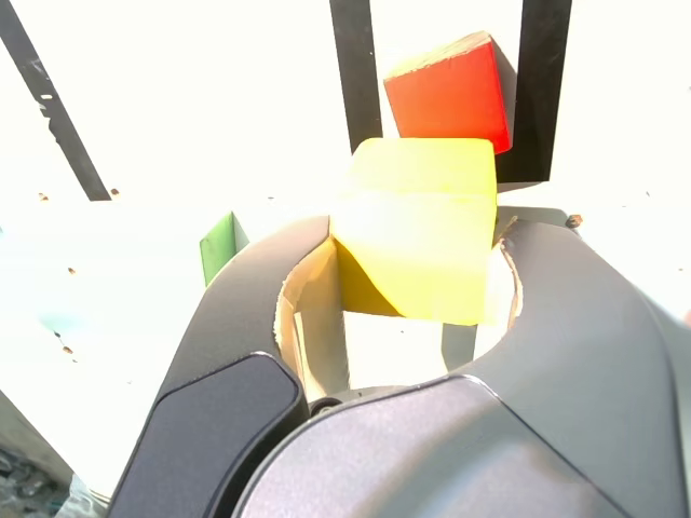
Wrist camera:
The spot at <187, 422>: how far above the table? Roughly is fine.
approximately 18 cm
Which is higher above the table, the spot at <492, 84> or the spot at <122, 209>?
the spot at <492, 84>
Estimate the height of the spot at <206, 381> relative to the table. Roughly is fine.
approximately 17 cm
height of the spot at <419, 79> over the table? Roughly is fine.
approximately 4 cm
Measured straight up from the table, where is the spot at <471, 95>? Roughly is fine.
approximately 4 cm
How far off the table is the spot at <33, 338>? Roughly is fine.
approximately 0 cm
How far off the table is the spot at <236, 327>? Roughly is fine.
approximately 16 cm
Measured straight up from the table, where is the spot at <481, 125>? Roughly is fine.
approximately 4 cm
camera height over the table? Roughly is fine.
approximately 21 cm
